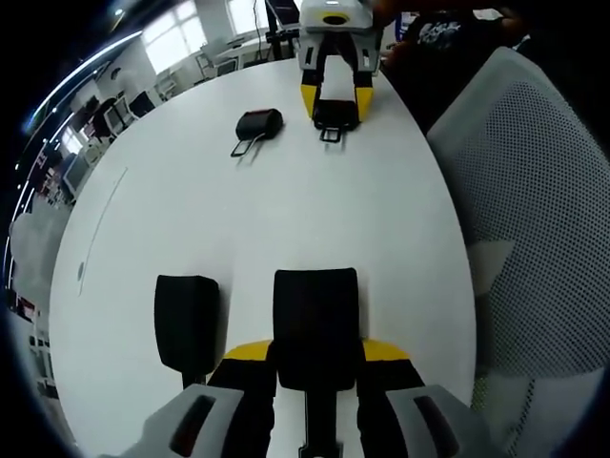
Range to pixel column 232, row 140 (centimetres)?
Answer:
23 cm
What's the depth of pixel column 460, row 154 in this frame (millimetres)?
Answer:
170 mm
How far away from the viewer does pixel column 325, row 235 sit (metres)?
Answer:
0.16 m
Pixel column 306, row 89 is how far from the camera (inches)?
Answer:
8 in
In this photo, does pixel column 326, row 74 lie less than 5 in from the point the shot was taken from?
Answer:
No
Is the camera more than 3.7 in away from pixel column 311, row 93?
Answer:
Yes
